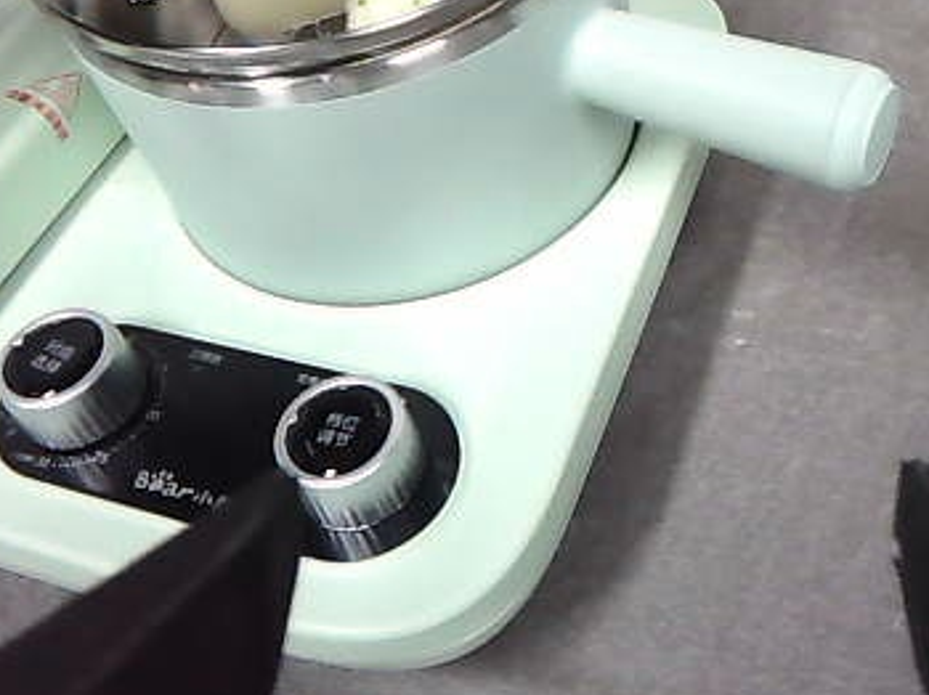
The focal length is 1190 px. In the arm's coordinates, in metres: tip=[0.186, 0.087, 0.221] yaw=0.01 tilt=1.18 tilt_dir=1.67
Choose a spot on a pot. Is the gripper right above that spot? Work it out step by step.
Pot: at (396, 157)
Going straight down, the gripper lands: below the image
Error right in the image ≈ -0.066 m
Error up in the image ≈ 0.157 m
Image right, in the arm's axes = (cos(yaw), sin(yaw)) = (cos(0.01), sin(0.01)) = (1.000, 0.010)
Image up, in the arm's axes = (-sin(yaw), cos(yaw)) = (-0.010, 1.000)
Move = error right × image right + error up × image up = -0.066 × (1.000, 0.010) + 0.157 × (-0.010, 1.000) = (-0.068, 0.156) m
New position = tip + move = (0.186, 0.087) + (-0.068, 0.156) = (0.118, 0.243) m
Distance to move = √((-0.068)² + 0.156²) = 0.170 m
Lined up (within 0.02 m)? 0.170 ≥ 0.02, so no
